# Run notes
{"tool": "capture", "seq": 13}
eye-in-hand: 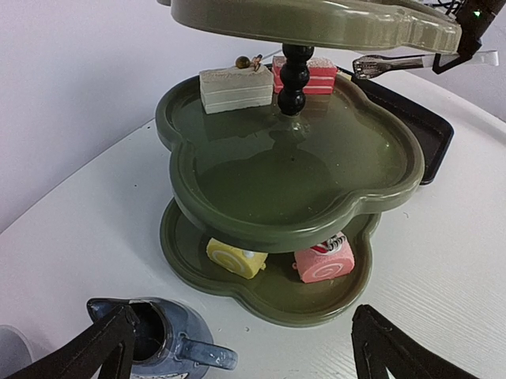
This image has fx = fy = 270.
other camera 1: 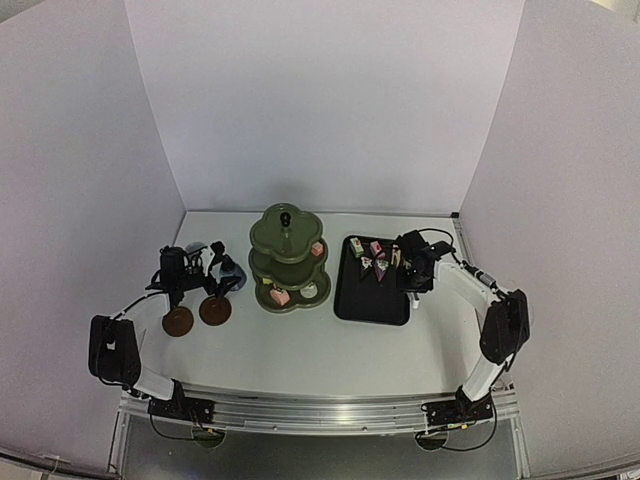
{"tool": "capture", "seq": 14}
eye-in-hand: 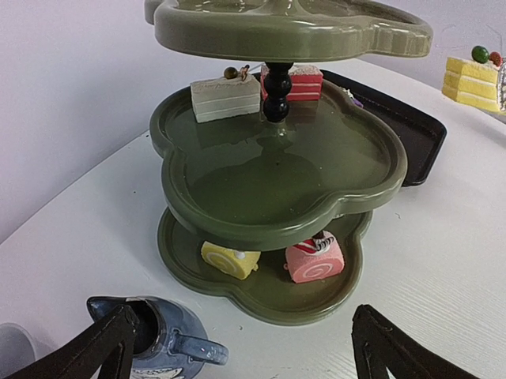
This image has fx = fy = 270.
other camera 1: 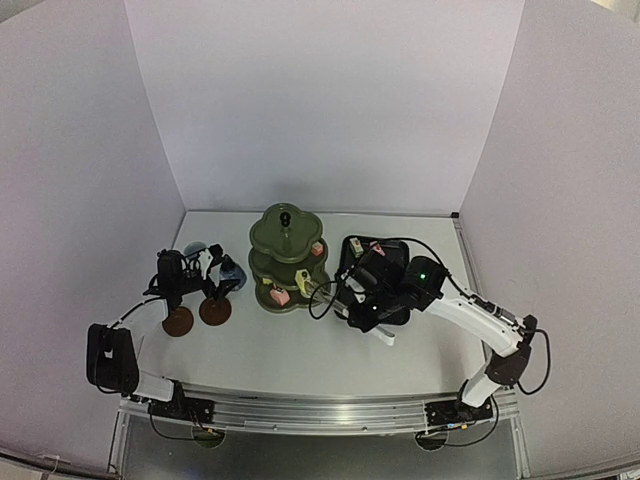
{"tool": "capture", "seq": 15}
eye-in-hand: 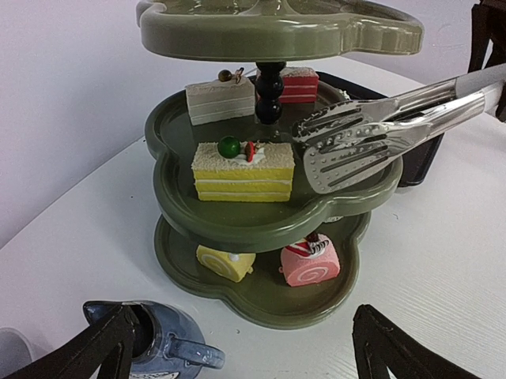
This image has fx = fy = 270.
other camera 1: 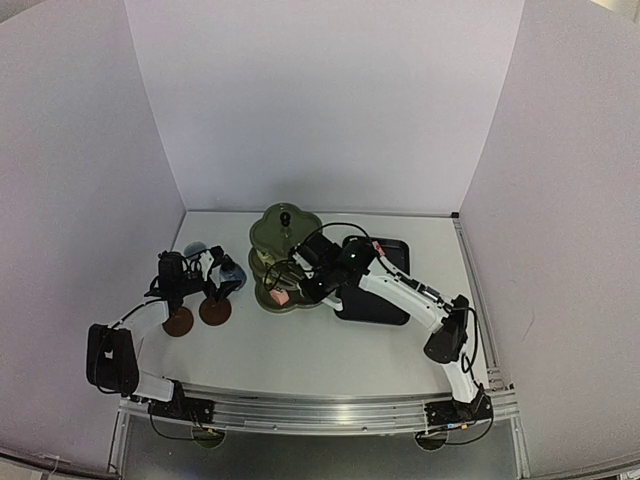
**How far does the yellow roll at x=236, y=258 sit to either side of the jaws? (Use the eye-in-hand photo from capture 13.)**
Left 0.9cm.

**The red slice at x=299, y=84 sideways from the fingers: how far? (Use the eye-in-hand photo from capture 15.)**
Right 5.7cm.

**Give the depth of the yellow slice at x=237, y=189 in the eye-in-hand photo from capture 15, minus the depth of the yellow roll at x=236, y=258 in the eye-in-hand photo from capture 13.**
-7.1cm.

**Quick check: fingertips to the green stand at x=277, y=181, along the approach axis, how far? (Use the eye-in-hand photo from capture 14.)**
Roughly 12.6cm.

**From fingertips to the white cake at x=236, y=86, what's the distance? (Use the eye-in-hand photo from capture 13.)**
Roughly 20.8cm.

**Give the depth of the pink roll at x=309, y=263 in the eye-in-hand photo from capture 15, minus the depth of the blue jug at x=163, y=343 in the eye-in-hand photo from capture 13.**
8.5cm.

